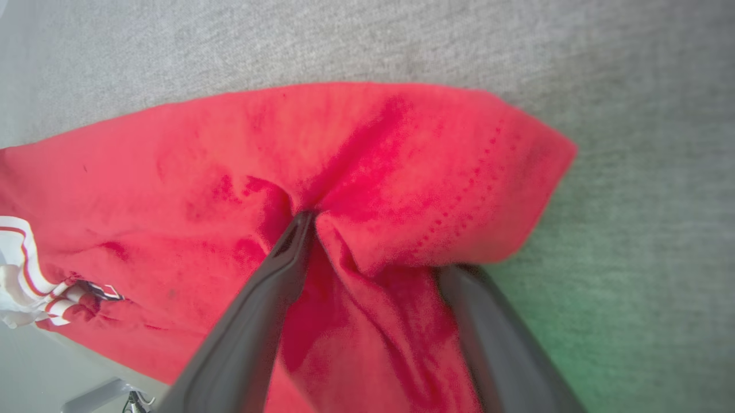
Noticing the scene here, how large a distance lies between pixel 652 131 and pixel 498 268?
0.052 m

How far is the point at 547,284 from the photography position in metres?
0.081

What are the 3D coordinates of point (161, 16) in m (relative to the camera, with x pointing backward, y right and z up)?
(-0.137, -0.103, 0.094)

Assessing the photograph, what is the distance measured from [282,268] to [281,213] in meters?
0.037

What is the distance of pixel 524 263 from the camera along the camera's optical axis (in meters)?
0.083

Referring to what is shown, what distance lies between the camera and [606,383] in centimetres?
7.9

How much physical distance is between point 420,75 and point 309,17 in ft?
0.157

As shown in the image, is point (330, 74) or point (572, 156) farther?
point (330, 74)

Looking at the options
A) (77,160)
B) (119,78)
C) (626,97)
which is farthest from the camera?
(77,160)

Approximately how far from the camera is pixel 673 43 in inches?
2.38

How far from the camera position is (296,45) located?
0.103m

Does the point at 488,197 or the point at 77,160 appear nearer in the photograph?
the point at 488,197

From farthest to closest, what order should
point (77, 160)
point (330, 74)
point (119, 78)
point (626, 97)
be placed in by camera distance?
point (77, 160) → point (119, 78) → point (330, 74) → point (626, 97)

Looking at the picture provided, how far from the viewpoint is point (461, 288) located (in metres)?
0.077

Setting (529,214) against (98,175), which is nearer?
(529,214)

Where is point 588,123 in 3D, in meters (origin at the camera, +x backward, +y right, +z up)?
(-0.070, 0.057, 0.020)

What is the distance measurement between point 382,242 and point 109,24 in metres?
0.215

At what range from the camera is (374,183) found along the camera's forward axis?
0.094m

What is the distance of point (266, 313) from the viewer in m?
0.068

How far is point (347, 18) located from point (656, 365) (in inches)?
5.48

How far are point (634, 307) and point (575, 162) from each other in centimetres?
4.3

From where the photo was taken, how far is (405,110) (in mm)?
84

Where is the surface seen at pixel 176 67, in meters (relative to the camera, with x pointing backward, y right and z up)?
(-0.135, -0.092, 0.066)
